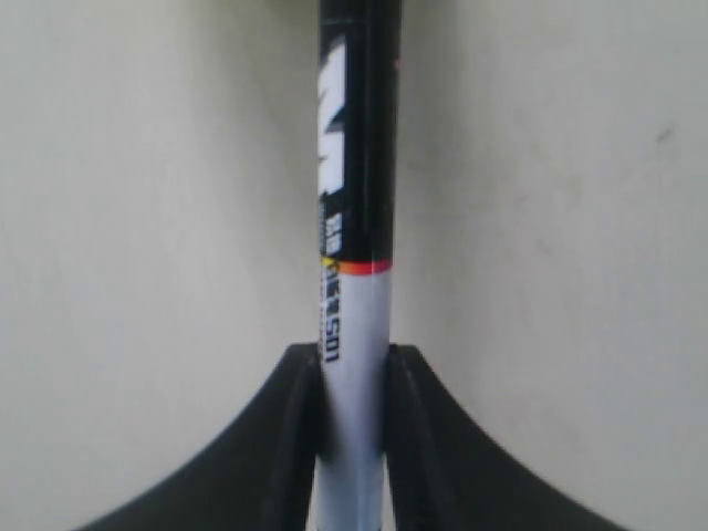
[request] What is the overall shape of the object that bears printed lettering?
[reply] Long and cylindrical
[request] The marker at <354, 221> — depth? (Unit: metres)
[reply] 0.090 meters
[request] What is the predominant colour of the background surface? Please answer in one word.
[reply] Grey
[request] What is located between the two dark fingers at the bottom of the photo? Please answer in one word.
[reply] Marker
